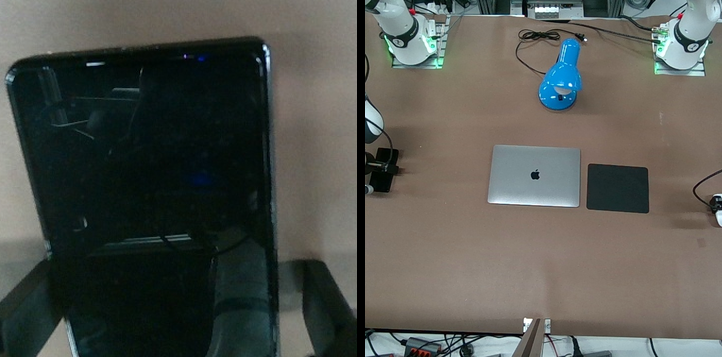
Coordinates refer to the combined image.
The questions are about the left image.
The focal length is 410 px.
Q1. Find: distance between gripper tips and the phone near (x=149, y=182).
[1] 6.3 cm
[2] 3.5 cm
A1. 1

